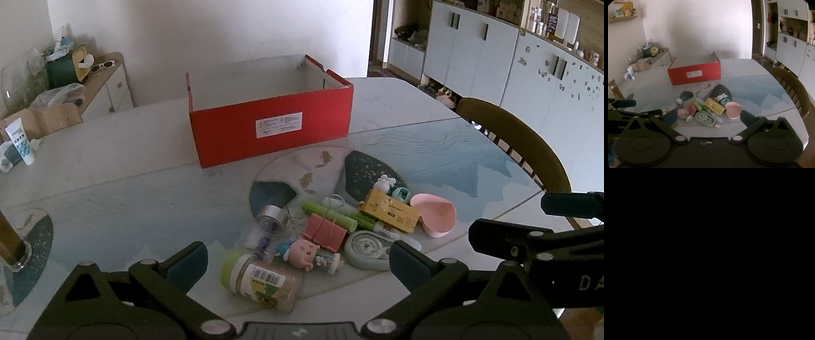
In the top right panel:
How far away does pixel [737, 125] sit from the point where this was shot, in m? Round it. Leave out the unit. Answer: 0.29
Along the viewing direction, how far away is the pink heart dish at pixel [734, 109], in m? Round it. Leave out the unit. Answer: 0.33
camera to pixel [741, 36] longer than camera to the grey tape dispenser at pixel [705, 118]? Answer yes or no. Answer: Yes
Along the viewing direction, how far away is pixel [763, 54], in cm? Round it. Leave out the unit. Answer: 265
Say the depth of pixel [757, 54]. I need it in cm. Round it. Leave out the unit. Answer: 281
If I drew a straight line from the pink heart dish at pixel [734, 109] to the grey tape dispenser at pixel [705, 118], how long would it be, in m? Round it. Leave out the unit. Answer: 0.11
